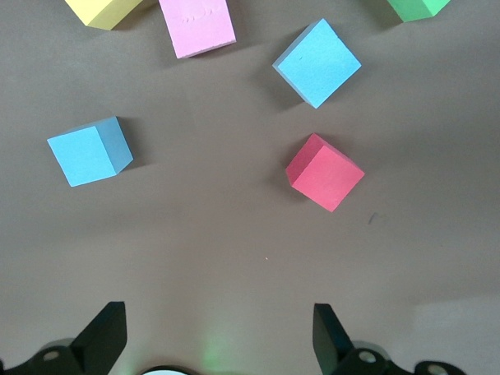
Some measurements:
Input: Which way should I jog the tool to line it up with the pink block near column 320, row 172, left or right?
Output: right
Input: left/right + up/down from the gripper's centerline to the light blue block near column 316, row 65
Use inches. Positive means left and up.
Output: -3.4, 7.2
Input: Does the robot need to move its hand up or down, as its camera sees things, to point at the pink block near column 320, row 172?
Output: up
Input: Is the yellow cube left or right of the gripper, and by how much? Use inches. Count left as positive.
Output: 4.8
Input: To aim at the yellow cube, must I shift up or down in what my camera sees?
Output: up
